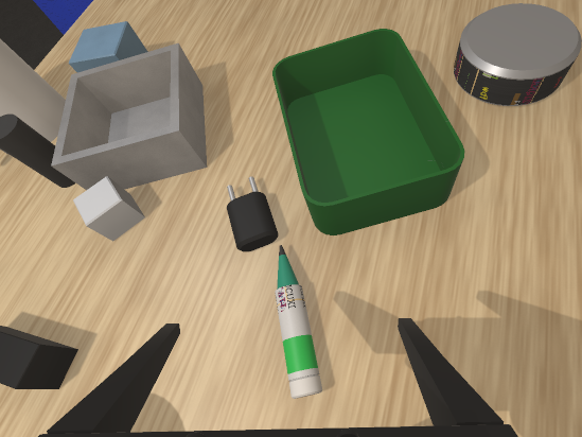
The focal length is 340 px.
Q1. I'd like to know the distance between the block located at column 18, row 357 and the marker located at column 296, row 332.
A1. roughly 7.1 inches

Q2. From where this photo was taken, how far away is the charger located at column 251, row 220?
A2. roughly 9.8 inches

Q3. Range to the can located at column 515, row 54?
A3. roughly 9.6 inches

